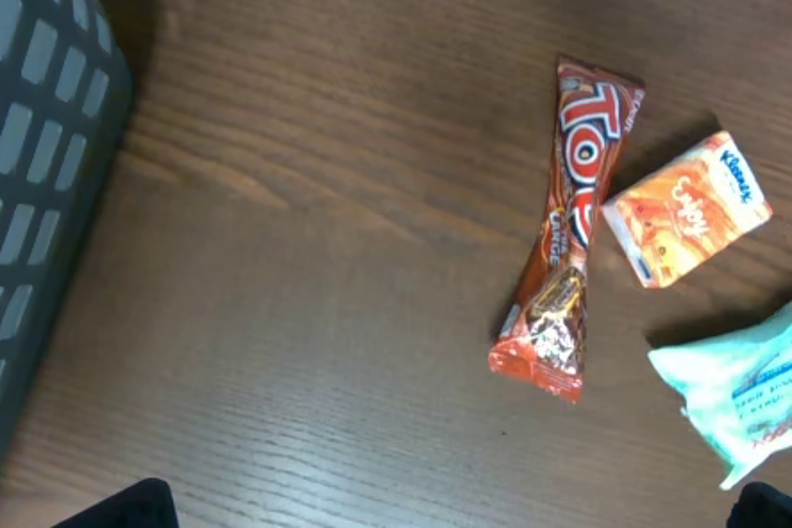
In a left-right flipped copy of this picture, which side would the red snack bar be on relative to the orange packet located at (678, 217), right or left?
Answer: right
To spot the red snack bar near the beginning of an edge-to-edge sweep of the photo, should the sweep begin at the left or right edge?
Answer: right
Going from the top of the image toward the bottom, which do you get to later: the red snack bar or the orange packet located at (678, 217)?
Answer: the red snack bar
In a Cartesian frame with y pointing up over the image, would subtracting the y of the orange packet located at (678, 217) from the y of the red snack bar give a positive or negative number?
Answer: negative
